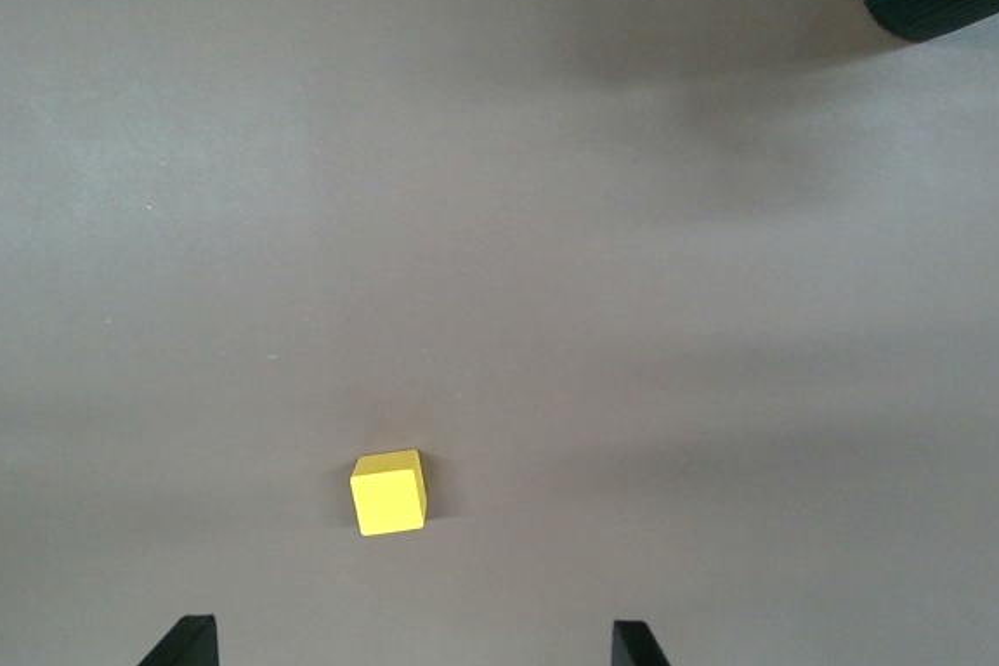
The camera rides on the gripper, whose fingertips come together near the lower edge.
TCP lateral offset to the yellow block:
0.04 m to the left
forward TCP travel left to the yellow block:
0.33 m
